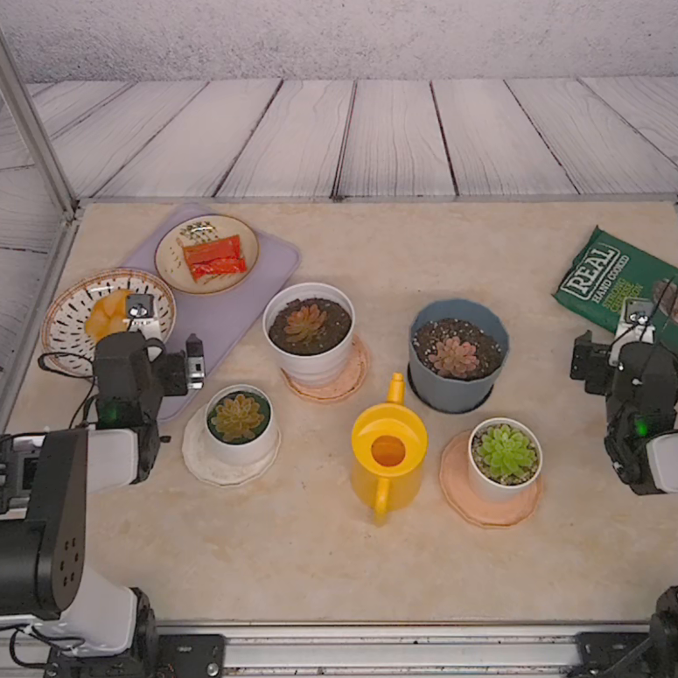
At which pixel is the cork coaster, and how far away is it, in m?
(352, 377), 0.990 m
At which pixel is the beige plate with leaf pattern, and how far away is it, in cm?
(206, 254), 112.1 cm
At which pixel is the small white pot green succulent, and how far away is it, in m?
(505, 455), 0.799 m
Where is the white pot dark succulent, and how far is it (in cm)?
(309, 326), 92.9 cm
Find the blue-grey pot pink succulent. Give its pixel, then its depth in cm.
(459, 346), 90.8 cm
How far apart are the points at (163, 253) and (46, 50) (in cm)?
36.8
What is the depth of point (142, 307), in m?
0.832
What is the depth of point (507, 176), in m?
1.230
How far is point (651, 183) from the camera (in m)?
1.250
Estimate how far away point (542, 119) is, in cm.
113.9
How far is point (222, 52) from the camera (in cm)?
104.1
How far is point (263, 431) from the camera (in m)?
0.860
